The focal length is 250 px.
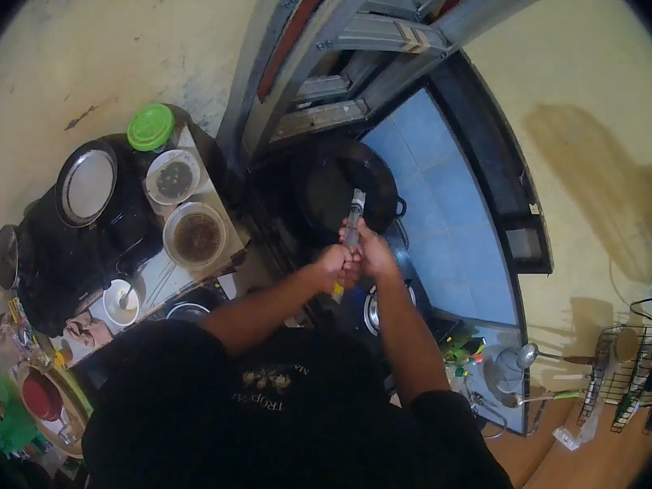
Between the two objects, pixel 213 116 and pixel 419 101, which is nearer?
pixel 419 101

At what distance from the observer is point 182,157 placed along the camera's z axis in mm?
558

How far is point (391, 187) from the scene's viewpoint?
72.7 centimetres

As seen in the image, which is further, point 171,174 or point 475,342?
point 475,342

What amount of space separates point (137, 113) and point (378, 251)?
671mm

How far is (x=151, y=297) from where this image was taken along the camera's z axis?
0.546 metres

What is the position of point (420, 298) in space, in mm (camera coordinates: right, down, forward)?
(382, 215, 948)

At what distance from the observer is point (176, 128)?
58.2cm

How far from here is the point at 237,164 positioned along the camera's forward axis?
2.657 ft

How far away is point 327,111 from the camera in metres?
0.676

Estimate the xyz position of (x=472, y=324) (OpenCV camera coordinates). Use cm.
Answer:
(53.4, 29.3, 77.4)

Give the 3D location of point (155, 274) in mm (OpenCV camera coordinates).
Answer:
(-456, 80, 557)

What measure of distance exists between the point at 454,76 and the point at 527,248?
501mm

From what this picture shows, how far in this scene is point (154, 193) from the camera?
0.530 m

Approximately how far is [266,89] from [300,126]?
245mm

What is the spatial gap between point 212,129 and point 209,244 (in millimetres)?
502

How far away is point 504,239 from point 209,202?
799 mm

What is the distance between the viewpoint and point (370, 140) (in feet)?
2.554

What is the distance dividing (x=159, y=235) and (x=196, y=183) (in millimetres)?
169

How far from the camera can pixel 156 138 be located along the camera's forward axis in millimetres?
485
